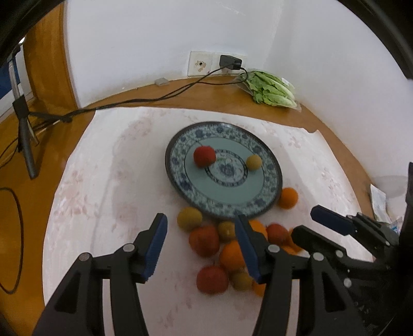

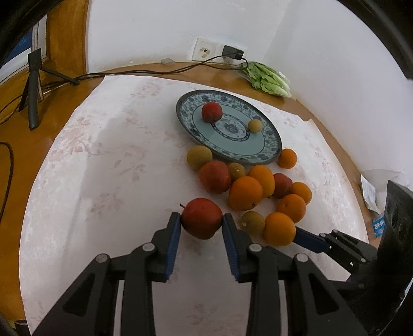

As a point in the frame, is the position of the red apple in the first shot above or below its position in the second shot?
Above.
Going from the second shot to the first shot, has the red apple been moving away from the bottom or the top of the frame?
The bottom.
